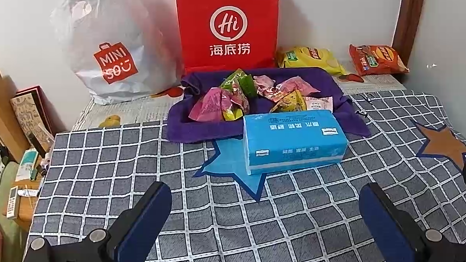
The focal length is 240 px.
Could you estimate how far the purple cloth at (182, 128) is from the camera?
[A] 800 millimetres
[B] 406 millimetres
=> B
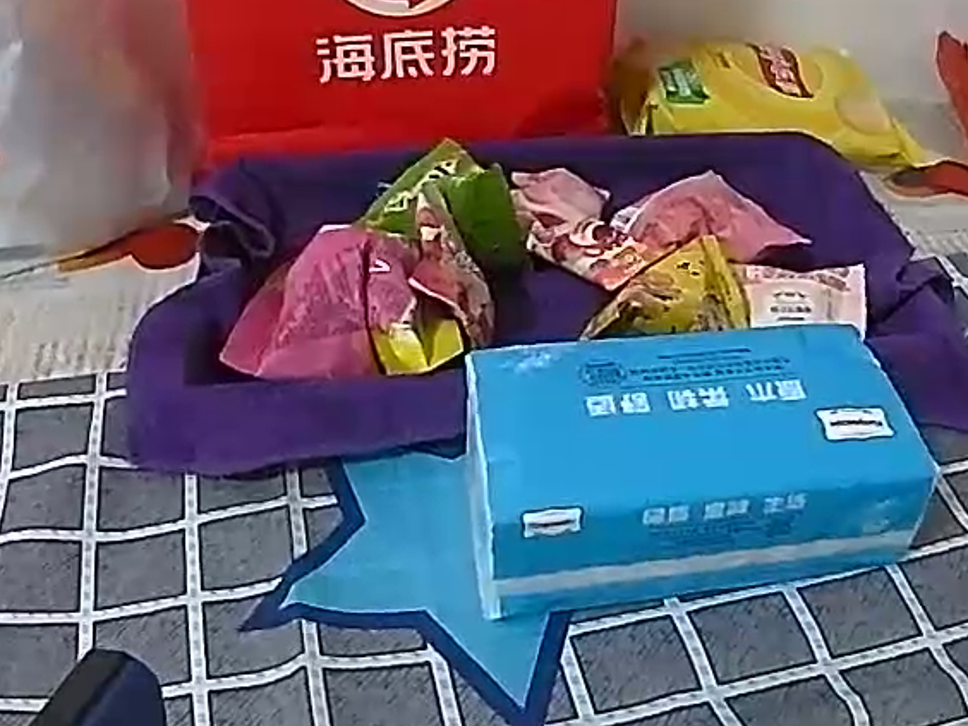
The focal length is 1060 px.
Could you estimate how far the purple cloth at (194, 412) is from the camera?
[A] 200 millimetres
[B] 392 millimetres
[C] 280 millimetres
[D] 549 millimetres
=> B
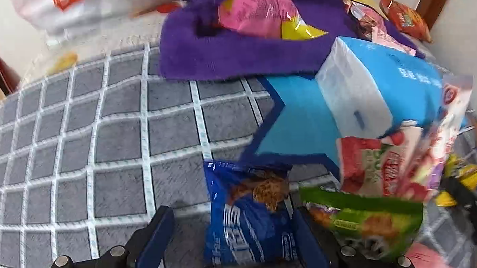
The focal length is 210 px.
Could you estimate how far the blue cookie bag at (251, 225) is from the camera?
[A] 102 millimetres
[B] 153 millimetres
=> A
